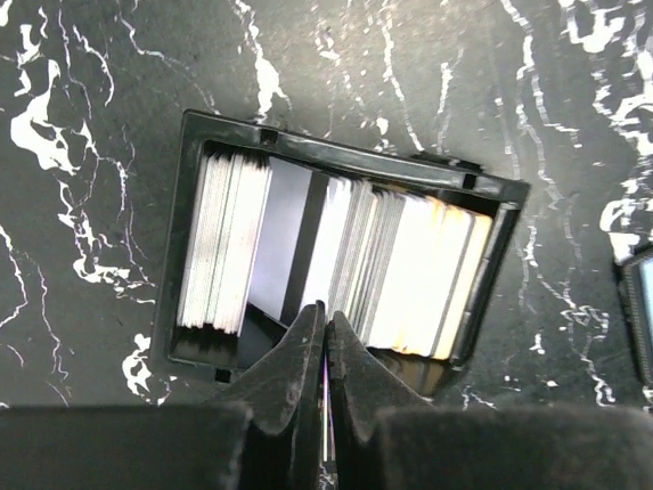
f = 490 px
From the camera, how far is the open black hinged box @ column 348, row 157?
About 21.0 cm from the camera.
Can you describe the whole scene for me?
An open black plastic box sits on a dark surface with white marble-like veins, holding rows of thin cards standing on edge, mostly white with some yellowish ones toward the right. A dark gripper reaches in from the bottom of the picture, and part of another dark-edged object shows at the right edge.
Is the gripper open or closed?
Closed, or very nearly so
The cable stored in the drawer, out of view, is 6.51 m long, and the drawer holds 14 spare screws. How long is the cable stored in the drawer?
The cable in the drawer is 6.51 m long.
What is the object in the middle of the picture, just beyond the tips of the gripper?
An open black box of cards
